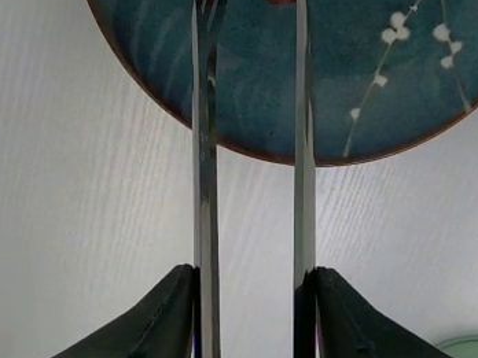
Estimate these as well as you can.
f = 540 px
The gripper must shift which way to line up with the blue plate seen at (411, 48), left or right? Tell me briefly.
Right, no doubt.
